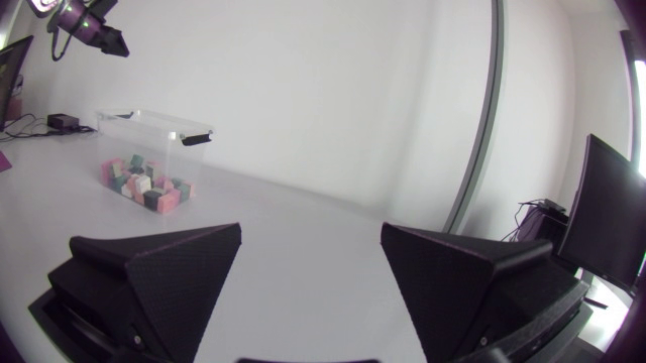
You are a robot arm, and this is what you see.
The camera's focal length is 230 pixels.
For the point at (237, 91) versus the point at (248, 240), the deeper object is the point at (237, 91).
The range from the camera to the point at (310, 114) is 76.8cm.
Of the two, the point at (398, 166) and the point at (195, 311), the one nearest the camera is the point at (195, 311).
Seen from the camera, the point at (418, 153) lies further off than the point at (201, 218) by about 38.8cm.
The segment joining the point at (310, 114) and the point at (201, 218) has a length of 49.7cm.
